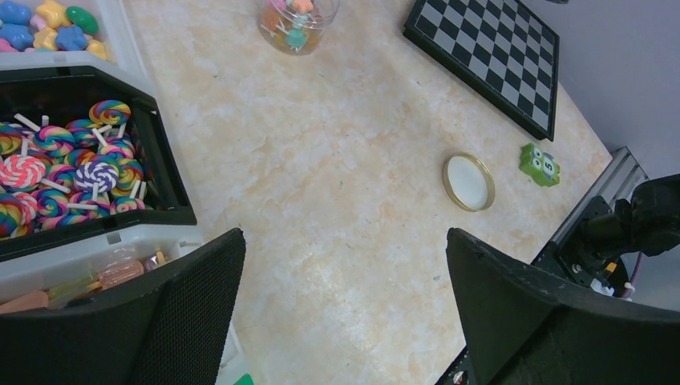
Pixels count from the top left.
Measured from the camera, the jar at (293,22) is 0.392 meters away.
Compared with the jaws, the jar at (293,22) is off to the left.
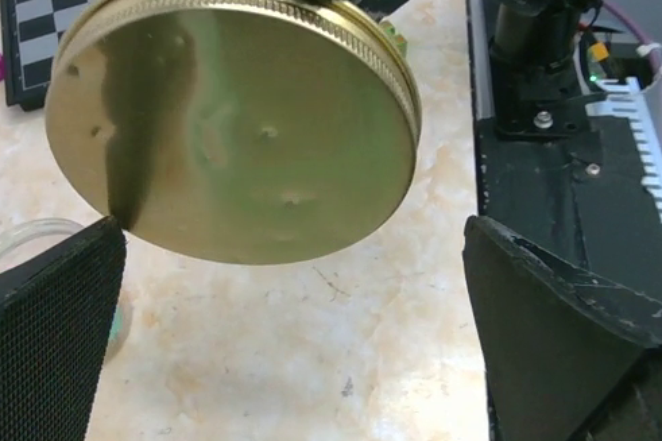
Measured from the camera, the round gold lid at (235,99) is 0.110 meters away.
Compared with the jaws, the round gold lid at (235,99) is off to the left.
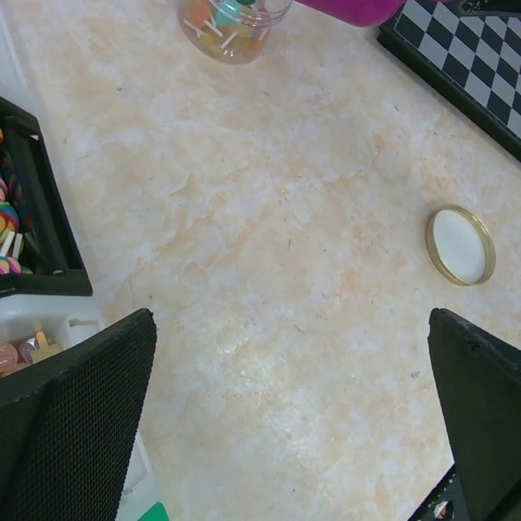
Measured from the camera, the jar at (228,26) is 0.389 meters away.
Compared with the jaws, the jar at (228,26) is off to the left.
